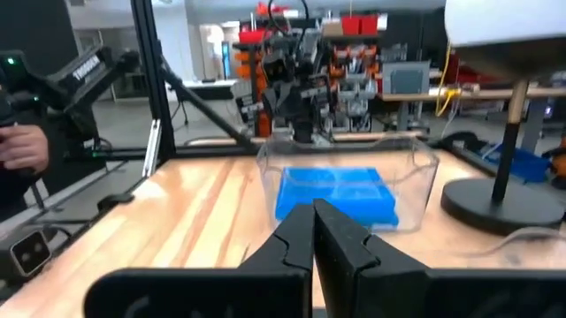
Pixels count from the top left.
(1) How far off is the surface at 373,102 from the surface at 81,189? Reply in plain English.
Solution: roughly 2.63 metres
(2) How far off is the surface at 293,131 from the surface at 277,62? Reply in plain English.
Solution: roughly 0.23 metres
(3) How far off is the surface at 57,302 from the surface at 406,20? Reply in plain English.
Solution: roughly 3.86 metres
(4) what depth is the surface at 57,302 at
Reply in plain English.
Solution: That's 0.32 metres.
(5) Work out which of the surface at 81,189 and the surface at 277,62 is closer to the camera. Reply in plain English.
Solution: The surface at 277,62, I think.
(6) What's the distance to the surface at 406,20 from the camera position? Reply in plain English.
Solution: The surface at 406,20 sits about 3.32 metres away.
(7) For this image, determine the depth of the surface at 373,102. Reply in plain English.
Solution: That's 2.32 metres.
